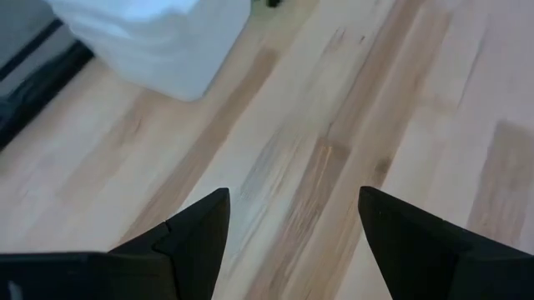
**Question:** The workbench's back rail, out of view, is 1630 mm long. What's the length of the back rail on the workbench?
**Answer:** The back rail is 1630 mm long.

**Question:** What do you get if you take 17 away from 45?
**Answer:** 45 minus 17 is 28.

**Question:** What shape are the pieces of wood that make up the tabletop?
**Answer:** Long rectangular strips

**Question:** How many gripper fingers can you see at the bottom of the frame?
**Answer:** Two fingers

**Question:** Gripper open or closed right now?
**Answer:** Open

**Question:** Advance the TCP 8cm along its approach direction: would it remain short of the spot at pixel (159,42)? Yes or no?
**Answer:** yes

